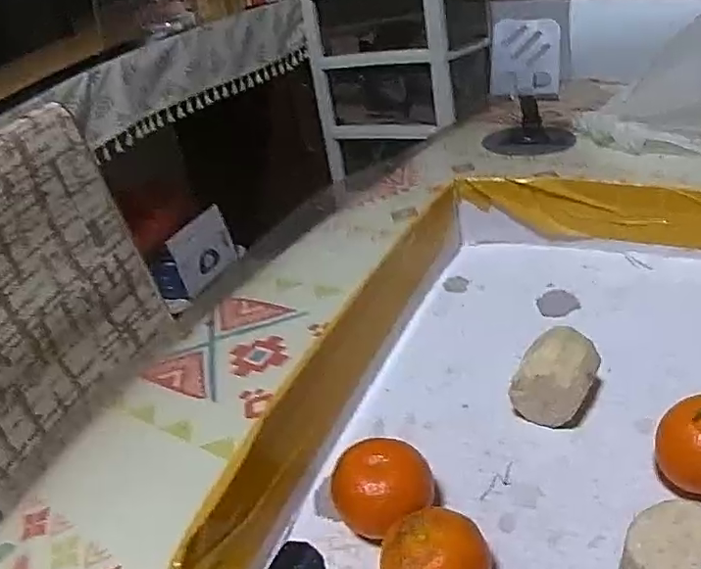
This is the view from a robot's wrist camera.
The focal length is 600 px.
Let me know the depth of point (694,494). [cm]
17 cm
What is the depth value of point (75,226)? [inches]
32 in
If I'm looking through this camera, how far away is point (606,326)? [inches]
10 in
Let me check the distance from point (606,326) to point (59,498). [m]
0.28 m
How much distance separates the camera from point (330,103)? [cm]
162 cm
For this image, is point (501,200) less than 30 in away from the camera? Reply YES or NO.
YES
